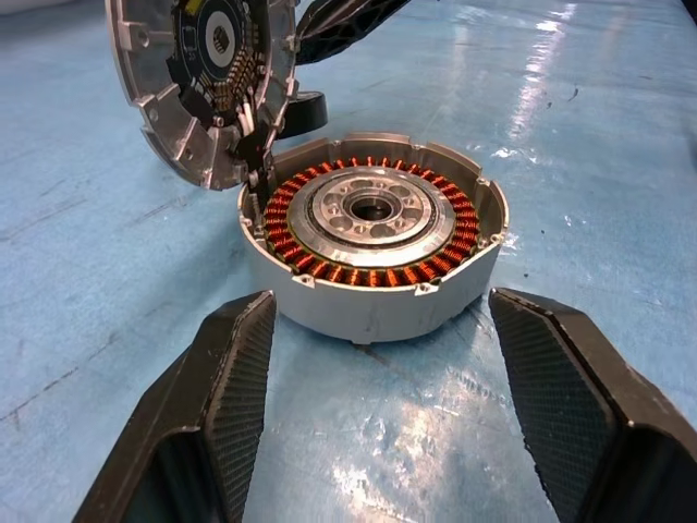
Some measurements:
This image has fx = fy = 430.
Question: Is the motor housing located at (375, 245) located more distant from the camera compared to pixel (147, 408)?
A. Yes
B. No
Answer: A. Yes

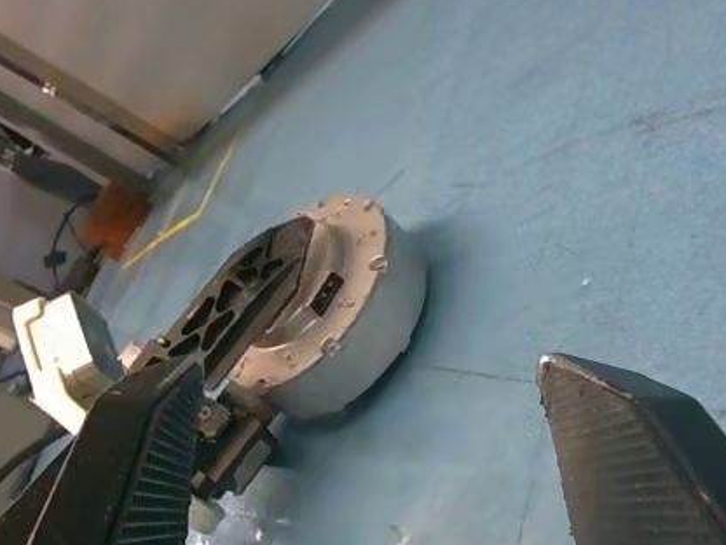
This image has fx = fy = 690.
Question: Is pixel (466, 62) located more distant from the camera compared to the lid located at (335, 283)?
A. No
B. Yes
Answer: B. Yes

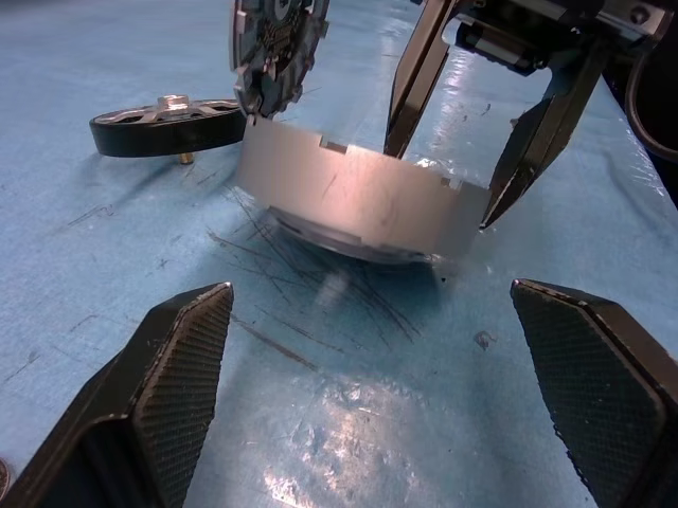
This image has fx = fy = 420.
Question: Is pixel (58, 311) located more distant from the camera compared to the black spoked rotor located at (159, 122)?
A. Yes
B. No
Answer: B. No

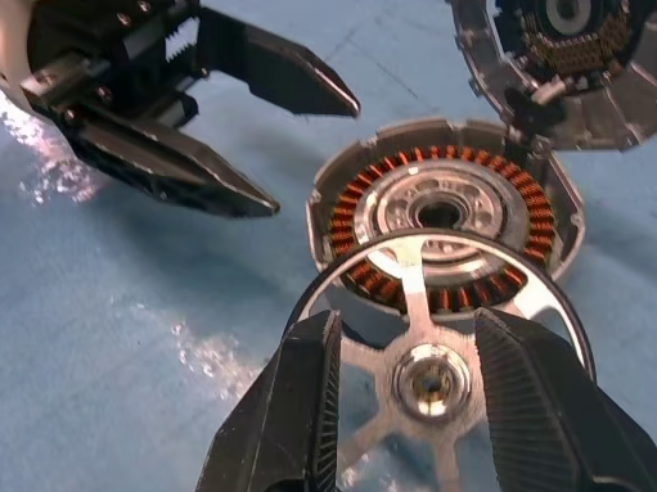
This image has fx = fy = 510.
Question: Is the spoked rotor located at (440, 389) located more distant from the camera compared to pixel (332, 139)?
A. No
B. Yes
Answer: A. No

